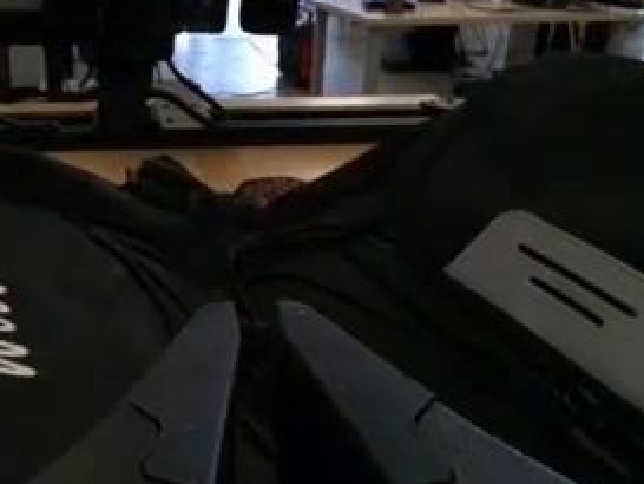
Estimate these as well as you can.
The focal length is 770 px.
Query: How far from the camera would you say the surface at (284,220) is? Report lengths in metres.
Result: 0.421 m
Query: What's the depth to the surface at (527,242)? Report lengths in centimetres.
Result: 33.6 cm
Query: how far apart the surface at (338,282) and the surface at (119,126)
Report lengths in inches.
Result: 17.4 in
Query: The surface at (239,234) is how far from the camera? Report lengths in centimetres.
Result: 41.5 cm
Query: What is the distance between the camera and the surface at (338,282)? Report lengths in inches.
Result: 14.4 in
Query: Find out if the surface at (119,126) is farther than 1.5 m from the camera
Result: no
